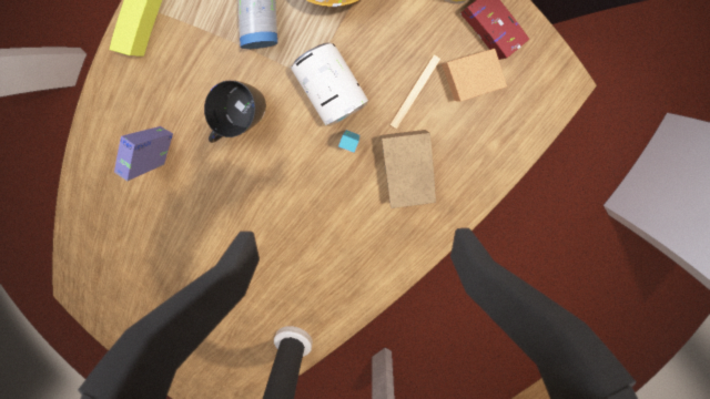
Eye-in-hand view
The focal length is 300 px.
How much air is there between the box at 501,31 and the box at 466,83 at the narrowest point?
Approximately 0.007m
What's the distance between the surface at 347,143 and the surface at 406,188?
Approximately 0.120m
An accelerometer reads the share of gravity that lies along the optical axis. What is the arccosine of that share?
Approximately 20°
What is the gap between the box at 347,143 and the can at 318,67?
Approximately 0.019m
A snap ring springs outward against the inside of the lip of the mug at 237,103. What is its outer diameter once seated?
Approximately 0.086m
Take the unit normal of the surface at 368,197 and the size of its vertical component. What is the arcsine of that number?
Approximately 90°
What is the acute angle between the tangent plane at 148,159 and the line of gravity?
Approximately 0°
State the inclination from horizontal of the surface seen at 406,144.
Approximately 0°
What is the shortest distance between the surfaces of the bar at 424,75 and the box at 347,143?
Approximately 0.052m
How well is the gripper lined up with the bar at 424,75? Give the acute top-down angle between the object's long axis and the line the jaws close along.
Approximately 59°
